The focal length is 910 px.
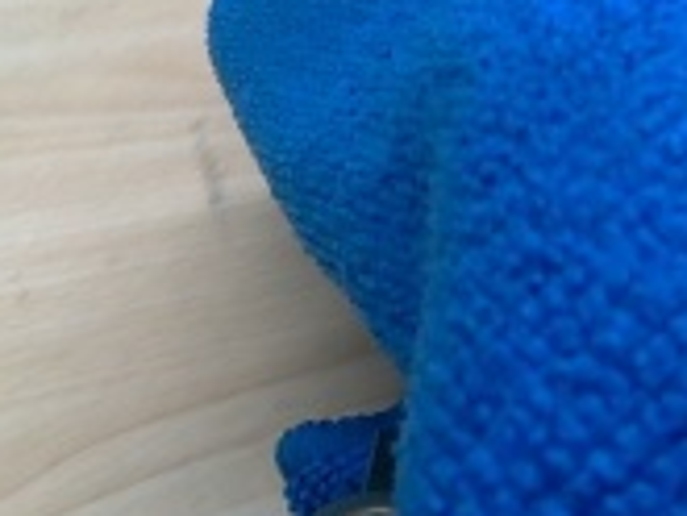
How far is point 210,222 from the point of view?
0.207m

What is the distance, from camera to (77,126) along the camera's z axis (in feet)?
0.751

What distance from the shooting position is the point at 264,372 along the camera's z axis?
0.178 m

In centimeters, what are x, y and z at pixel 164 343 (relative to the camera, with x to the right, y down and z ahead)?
(-3.4, 1.7, 18.4)

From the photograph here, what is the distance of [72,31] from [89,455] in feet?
0.432

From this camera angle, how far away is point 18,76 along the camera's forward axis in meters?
0.242

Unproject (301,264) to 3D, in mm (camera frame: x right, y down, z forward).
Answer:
(-8, 2, 197)

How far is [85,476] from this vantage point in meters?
0.164

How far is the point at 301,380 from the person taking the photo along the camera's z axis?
6.97 inches

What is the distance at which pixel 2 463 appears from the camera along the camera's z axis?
167 millimetres

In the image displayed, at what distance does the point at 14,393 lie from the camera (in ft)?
0.581

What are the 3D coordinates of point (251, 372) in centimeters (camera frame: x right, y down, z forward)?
(-1.7, 2.2, 17.8)

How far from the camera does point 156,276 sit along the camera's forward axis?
196 mm
